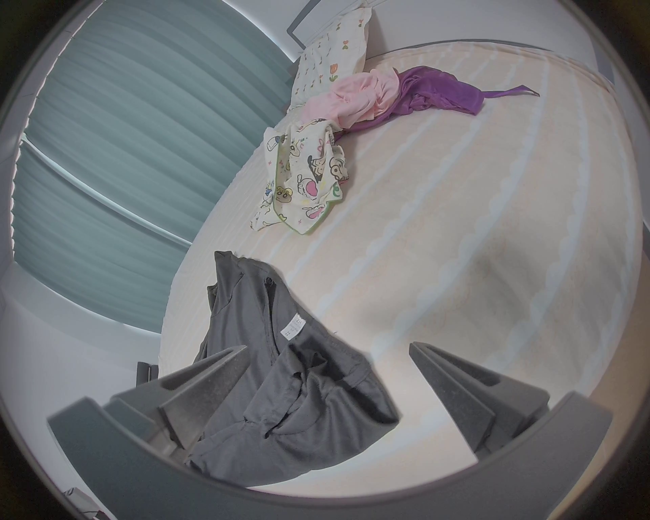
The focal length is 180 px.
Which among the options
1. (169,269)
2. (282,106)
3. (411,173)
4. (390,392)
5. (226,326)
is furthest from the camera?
(169,269)

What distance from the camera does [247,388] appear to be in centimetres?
21.7

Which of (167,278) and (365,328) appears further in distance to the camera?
(167,278)

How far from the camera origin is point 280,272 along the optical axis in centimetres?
27.8

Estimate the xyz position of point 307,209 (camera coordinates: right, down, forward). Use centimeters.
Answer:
(-2.7, -8.3, 28.4)

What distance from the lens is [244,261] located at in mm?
332

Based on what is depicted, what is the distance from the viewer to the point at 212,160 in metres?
1.150

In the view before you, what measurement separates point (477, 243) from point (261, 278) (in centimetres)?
29.4

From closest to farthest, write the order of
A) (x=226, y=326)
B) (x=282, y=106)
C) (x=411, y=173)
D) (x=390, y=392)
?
(x=390, y=392) → (x=411, y=173) → (x=226, y=326) → (x=282, y=106)

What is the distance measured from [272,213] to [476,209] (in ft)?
1.052

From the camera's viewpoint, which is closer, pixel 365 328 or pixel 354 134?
pixel 365 328

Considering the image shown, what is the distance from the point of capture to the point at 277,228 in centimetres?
34.2

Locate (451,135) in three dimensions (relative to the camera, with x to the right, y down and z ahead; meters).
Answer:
(0.176, -0.172, 0.179)

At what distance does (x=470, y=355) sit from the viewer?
0.099 m

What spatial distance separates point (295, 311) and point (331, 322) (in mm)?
57

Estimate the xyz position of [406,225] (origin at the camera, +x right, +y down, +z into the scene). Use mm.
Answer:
(89, -37, 178)

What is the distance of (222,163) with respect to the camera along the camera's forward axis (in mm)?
1201

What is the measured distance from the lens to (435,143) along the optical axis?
19.1cm

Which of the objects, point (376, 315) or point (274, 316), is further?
point (274, 316)

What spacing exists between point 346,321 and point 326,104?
14.83 inches

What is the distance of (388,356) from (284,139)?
36.0 centimetres

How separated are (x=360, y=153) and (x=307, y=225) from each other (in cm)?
16.4

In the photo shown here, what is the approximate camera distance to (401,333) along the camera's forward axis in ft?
0.460
